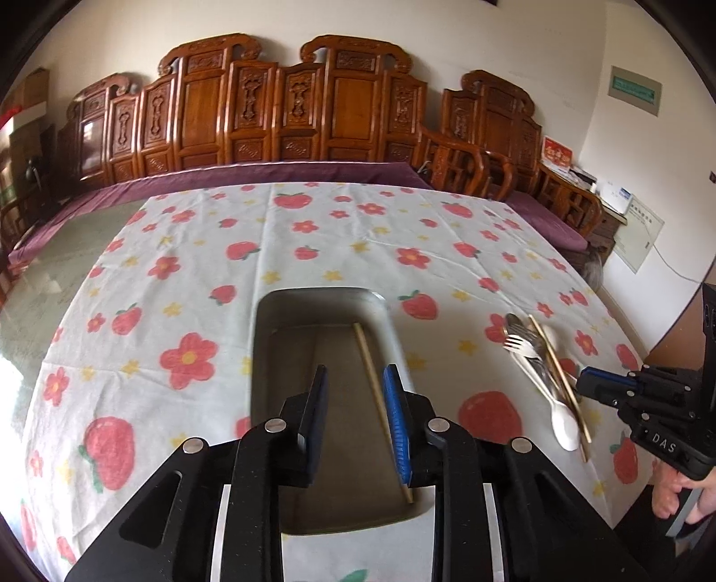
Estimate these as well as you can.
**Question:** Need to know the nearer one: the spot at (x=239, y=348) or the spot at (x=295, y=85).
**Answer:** The spot at (x=239, y=348)

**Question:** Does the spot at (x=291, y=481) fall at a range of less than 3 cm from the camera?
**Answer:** No

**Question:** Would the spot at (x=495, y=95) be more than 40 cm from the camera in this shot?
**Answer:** Yes

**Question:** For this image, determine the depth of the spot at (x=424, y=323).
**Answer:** About 32.6 cm

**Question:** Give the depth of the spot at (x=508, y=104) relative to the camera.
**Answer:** About 105.5 cm

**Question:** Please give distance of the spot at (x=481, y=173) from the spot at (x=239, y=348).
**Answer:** About 82.7 cm

